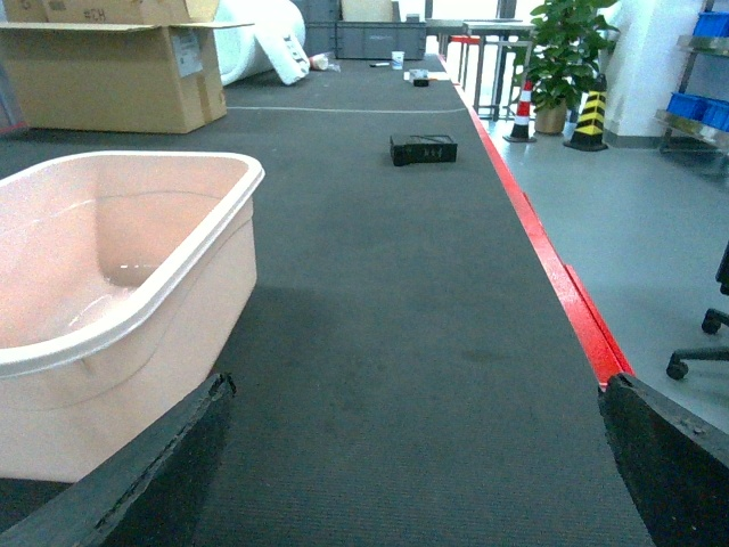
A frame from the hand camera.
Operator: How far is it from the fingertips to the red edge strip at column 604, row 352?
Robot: 409 mm
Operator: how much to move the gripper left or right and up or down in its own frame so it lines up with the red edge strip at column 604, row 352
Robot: 214 mm to the right and 211 mm down
